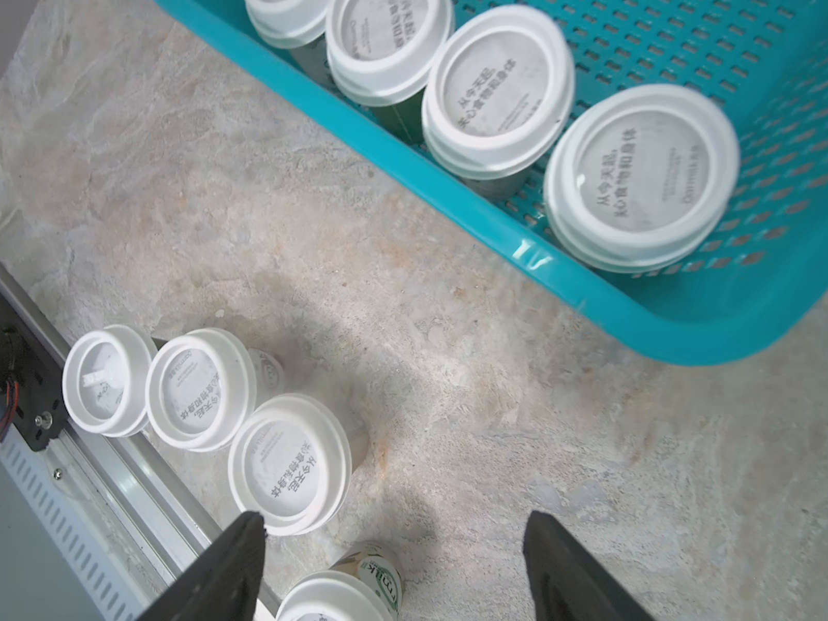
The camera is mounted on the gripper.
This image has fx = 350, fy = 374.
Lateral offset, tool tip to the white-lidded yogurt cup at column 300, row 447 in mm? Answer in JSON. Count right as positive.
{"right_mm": -53}
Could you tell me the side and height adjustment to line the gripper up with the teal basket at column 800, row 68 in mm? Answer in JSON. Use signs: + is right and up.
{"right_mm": 213, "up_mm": 120}
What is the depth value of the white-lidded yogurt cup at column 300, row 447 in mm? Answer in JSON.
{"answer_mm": 193}
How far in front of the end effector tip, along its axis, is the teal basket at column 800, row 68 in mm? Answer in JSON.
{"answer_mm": 162}
